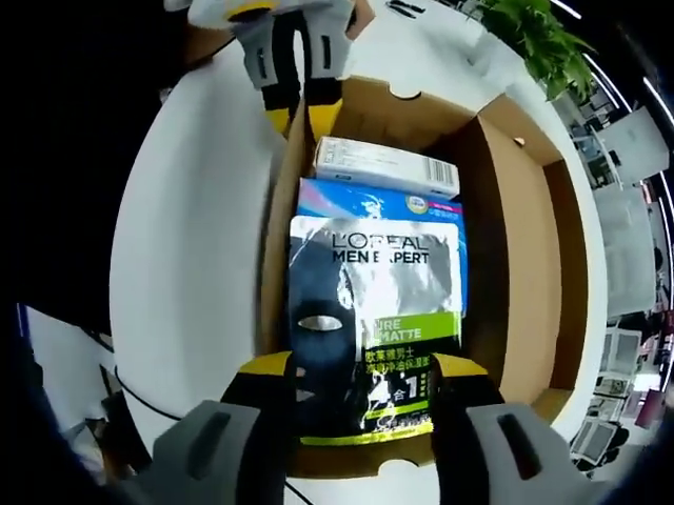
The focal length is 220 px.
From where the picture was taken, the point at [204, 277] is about 17.1 cm away.
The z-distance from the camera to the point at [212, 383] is 15.4 cm.
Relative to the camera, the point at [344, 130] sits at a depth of 19.5 cm.
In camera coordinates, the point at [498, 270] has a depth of 13.9 cm.
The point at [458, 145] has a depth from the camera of 18.0 cm.
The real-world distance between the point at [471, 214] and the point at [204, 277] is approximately 24.4 cm.
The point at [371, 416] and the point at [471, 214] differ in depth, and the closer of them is the point at [371, 416].
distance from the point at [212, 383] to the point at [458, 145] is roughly 33.2 cm
